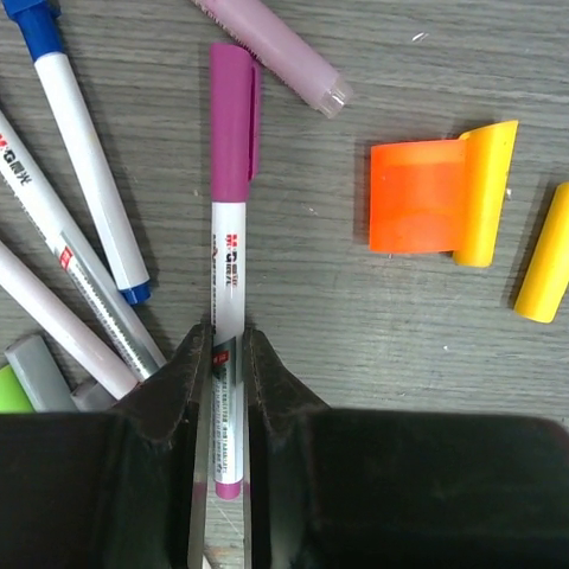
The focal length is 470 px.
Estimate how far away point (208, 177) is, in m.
0.140
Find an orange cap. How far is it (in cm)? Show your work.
Position in the image: (417, 177)
Endpoints: (417, 142), (417, 251)
Size in pixels = 251 - 142 = 109 px
Real size ≈ 3.0 cm
Distance from the camera = focal length * real size / size in pixels = 470 * 3.0 / 109 = 12.9 cm
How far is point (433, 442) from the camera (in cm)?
3.4
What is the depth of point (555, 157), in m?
0.139
